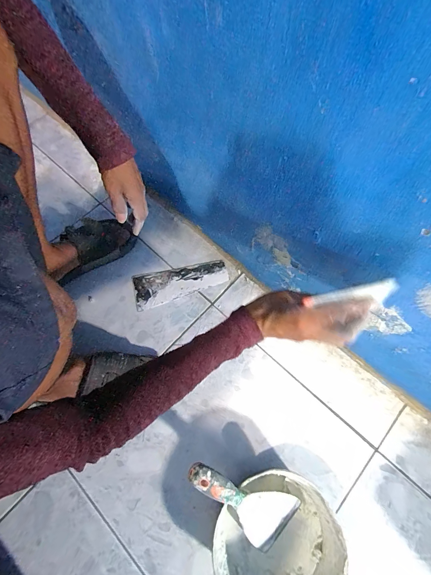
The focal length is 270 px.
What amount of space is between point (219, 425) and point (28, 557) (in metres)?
0.368

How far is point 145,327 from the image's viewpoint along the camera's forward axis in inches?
22.86

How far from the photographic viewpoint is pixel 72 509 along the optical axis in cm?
46.1

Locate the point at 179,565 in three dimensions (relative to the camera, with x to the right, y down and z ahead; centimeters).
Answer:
(-5.7, 43.9, 42.9)

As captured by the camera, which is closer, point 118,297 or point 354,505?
point 354,505

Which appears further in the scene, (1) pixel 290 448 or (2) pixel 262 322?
(1) pixel 290 448

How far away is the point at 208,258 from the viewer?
63.0 cm

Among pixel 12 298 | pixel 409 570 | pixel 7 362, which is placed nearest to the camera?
pixel 7 362

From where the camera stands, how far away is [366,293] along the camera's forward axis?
315mm

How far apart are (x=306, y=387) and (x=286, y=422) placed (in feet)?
0.248

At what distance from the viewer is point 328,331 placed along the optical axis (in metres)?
0.320

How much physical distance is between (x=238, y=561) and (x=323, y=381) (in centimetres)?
31.5

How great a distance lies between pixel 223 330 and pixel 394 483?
422mm

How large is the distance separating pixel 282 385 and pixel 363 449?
0.560 ft

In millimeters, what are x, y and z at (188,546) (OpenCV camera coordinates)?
(-44, 418, 439)

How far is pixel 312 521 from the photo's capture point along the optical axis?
0.439m

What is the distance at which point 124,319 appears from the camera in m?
0.588

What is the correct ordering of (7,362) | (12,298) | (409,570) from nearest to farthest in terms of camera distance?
(7,362), (12,298), (409,570)

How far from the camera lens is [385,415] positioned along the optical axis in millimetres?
501

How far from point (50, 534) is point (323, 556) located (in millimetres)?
440

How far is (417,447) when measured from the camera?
18.87 inches

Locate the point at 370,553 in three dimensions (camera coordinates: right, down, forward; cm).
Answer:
(24.8, 42.5, 43.4)

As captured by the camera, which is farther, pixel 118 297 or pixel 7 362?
pixel 118 297
